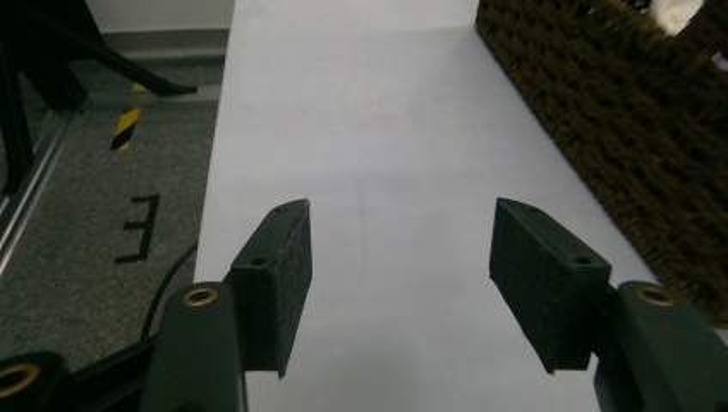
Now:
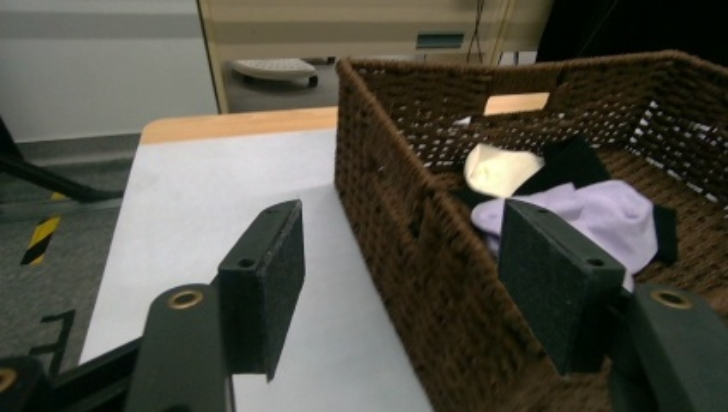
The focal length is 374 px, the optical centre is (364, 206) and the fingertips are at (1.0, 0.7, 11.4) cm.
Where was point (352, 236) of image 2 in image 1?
[505, 76]
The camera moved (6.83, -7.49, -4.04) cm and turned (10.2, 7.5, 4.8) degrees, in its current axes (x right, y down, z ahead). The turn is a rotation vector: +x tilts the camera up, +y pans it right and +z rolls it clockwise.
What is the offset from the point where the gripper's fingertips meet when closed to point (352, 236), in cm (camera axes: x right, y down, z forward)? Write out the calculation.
Match in image 1: (505, 76)
Lens distortion: small
Corrected for the turn = (505, 76) rotated by (-10.2, -7.5, -4.8) degrees = (439, 142)
Disparity in y = 142 - 236 = -94 px
Pixels from centre = 142 - 206 = -64 px
Depth = (focal length * move down - pixels from centre * move ahead) / disparity = (374 * (-7.49) - (-64) * (-4.04)) / (-94) = (-2801.26 - 258.56) / (-94) = -3059.82 / (-94) = 32.6 cm
Right of the camera = (x - centre x) * depth / focal length = (352 - 364) * 32.6 / 374 = -1.0 cm
Down from the camera = (y - centre y) * depth / focal length = (236 - 206) * 32.6 / 374 = 2.6 cm
From the fingertips = (right, down, depth) - fingertips = (-1.0, 2.6, 32.6) - (1.0, 0.7, 11.4) = (-2.0, 1.9, 21.2) cm
Would closing now pinch that exact spot? no
